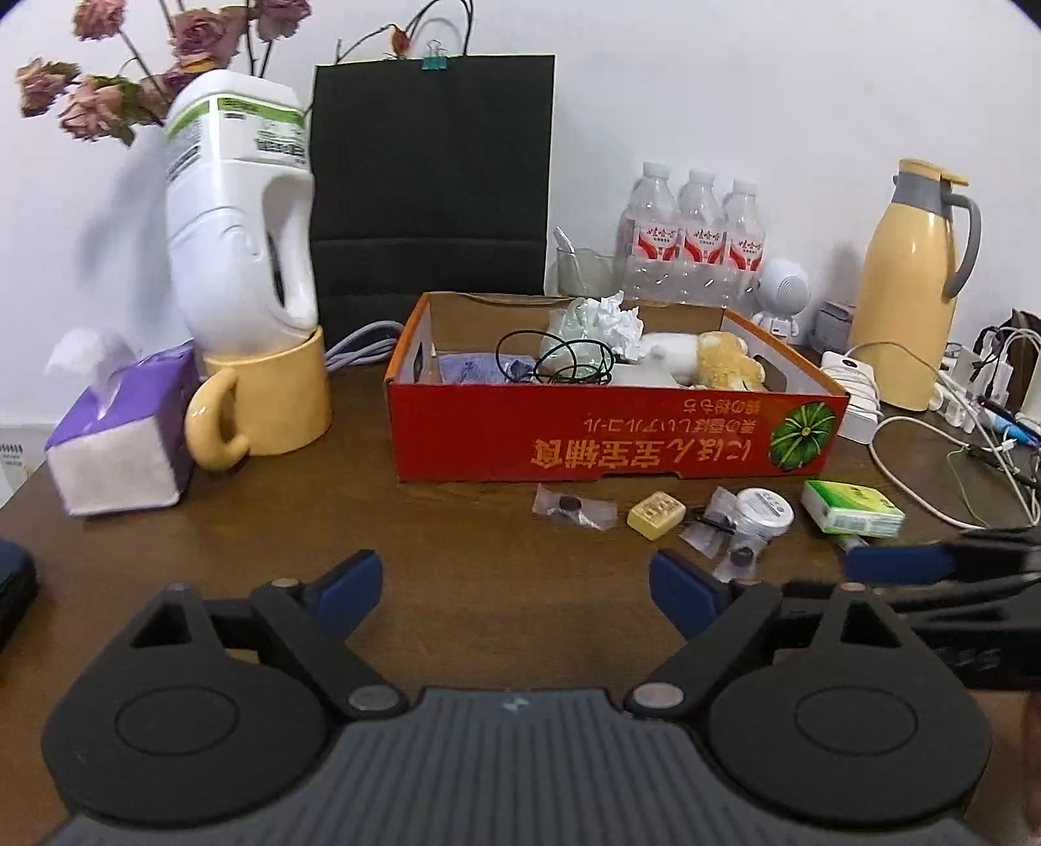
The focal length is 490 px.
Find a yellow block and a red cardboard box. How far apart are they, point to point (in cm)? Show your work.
Yellow block: pixel (656, 515), depth ≈ 27.3 cm
Red cardboard box: pixel (612, 436), depth ≈ 30.0 cm
Gap across the image ≈ 5.0 cm
Depth gap = 30.0 − 27.3 = 2.7 cm
Total distance = √(gap across the image² + depth gap²) = √(5.0² + 2.7²) = 5.7 cm
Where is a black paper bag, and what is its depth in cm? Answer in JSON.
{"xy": [430, 183], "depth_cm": 43.6}
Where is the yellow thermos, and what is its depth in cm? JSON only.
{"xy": [911, 287], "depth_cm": 41.0}
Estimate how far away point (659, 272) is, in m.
0.552
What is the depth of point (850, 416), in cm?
38.4
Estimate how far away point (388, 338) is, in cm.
47.5
